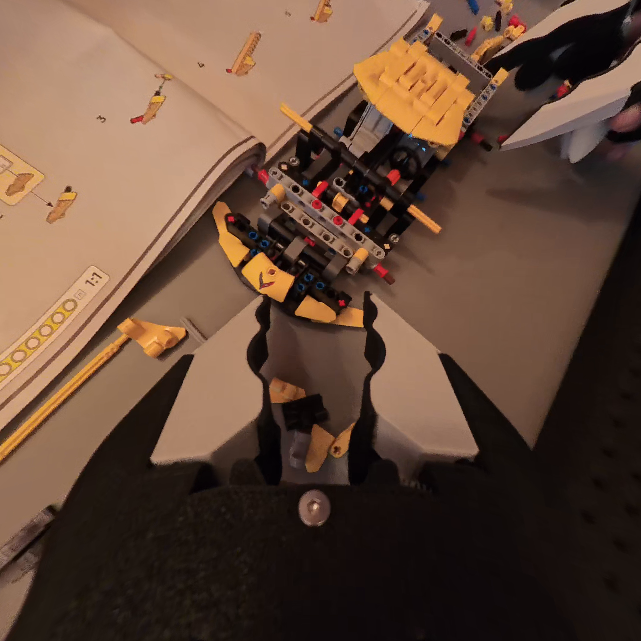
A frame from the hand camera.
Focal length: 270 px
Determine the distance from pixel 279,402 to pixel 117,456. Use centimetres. Best guess: 9.8 centimetres.
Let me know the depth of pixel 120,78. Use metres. Its depth is about 0.168 metres.
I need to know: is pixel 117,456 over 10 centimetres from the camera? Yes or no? no
